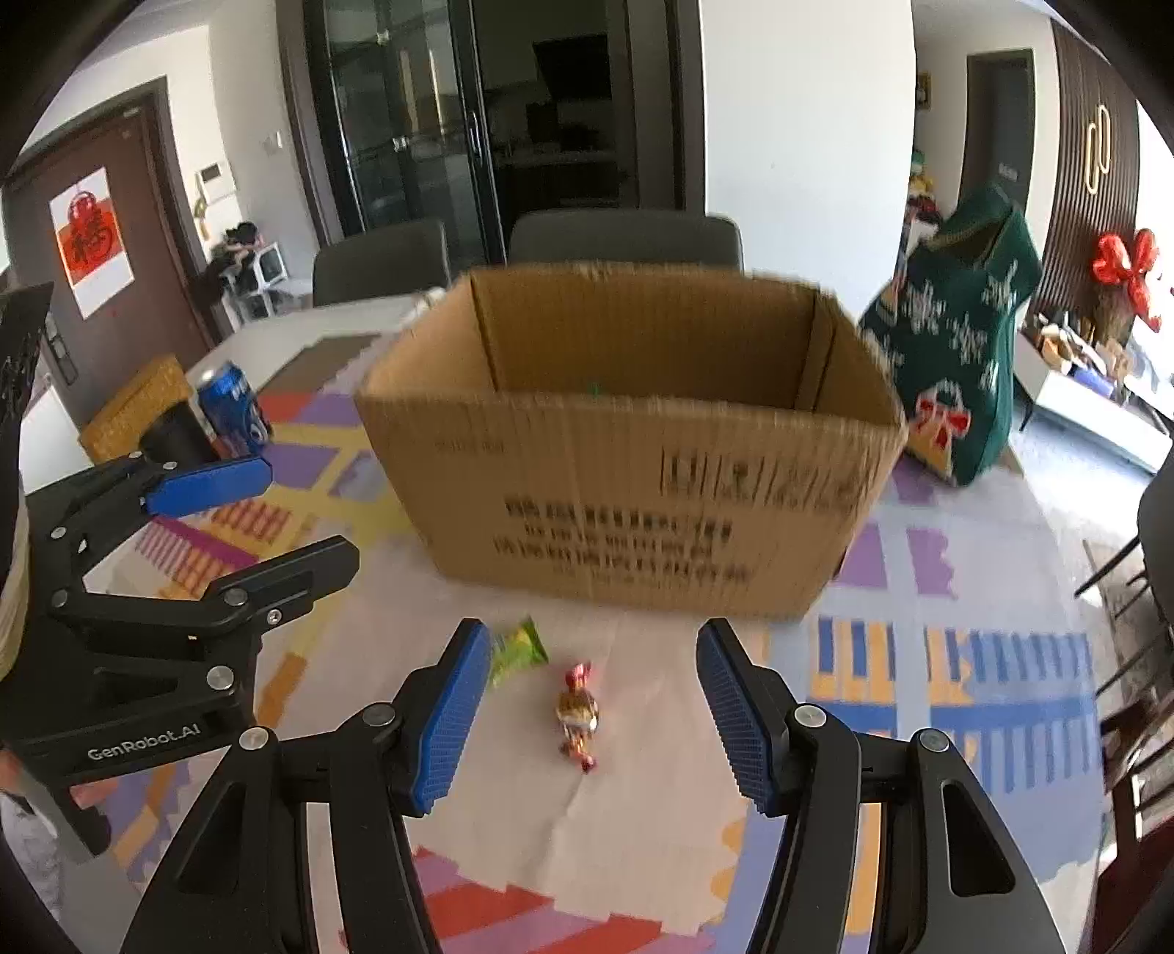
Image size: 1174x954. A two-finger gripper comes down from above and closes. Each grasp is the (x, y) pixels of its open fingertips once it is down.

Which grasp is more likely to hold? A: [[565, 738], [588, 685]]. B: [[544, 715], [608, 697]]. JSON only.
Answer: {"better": "B", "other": "too_narrow"}

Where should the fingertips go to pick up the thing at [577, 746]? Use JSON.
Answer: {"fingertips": [[539, 724], [620, 712]]}

